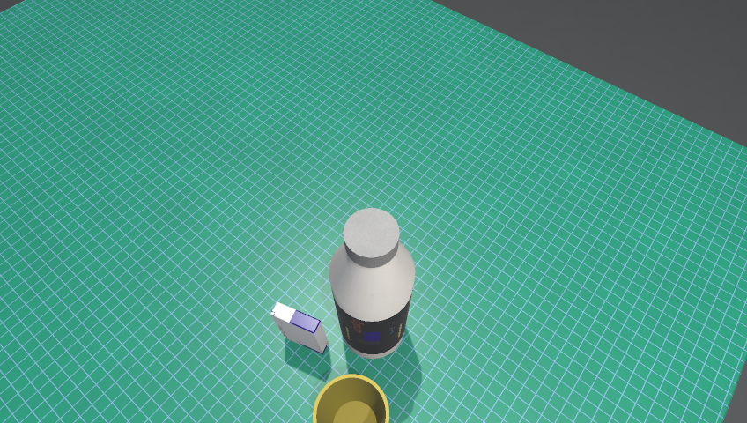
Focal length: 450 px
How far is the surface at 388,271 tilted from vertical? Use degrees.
23
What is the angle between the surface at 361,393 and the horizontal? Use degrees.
83
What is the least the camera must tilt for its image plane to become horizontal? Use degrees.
31
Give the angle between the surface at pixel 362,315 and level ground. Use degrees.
89
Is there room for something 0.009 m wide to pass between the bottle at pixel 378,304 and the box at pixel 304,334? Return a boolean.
true
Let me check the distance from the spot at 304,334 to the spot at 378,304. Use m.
0.095
